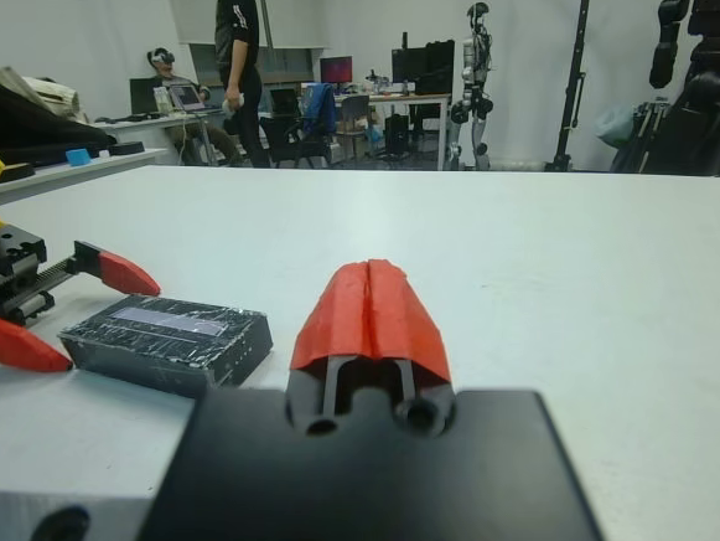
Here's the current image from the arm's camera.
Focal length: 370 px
Report the depth value at the point seen at (167, 340). Answer in millimeters. Roughly is fine. Number only. -> 207
From the viewpoint of this shot, is point (533, 113) under 3400 mm away? Return a boolean. -> true
Let me check the distance from the point seen at (167, 340) to point (141, 22). Answer in millimeters. Roughly is fine. Number only. -> 3243
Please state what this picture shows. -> The picture shows a robotic gripper with closed red-tipped fingers above a white table, with another gripper at the left beside a dark, scuffed rectangular object.
what is distance of point (141, 22) to the camera
Answer in millimeters. Roughly is fine. Number only. -> 2620
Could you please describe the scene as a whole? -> The view looks over a gripper with red fingertips across a large white tabletop, where a second red-tipped gripper is positioned at a dark rectangular object on the left. Beyond the table is a room with desks, monitors and chairs, in which one person stands and another sits wearing a headset. A humanoid robot is also visible against the white wall in the background.
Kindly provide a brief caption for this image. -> Red-tipped robotic grippers at a white table
